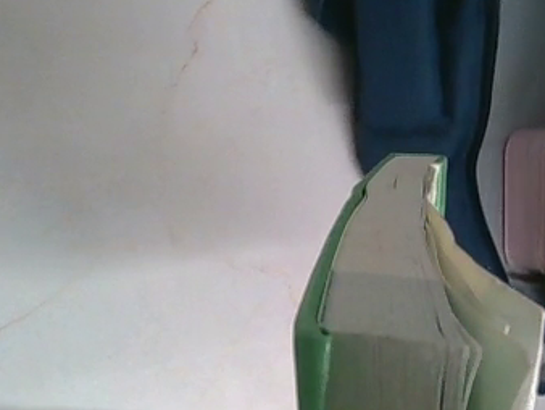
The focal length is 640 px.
I need to know if the point at (54, 299) is closer than 0.5 m to the camera. Reply YES or NO. Answer: YES
Is the point at (436, 283) set back farther from the camera than the point at (115, 181)? Reply YES or NO. Answer: NO
Is the bag at (418, 41) less than 0.11 m out from the lens? Reply YES or NO. Answer: NO
How distant is the bag at (418, 41) from the point at (86, 108)? Answer: Around 0.135 m.
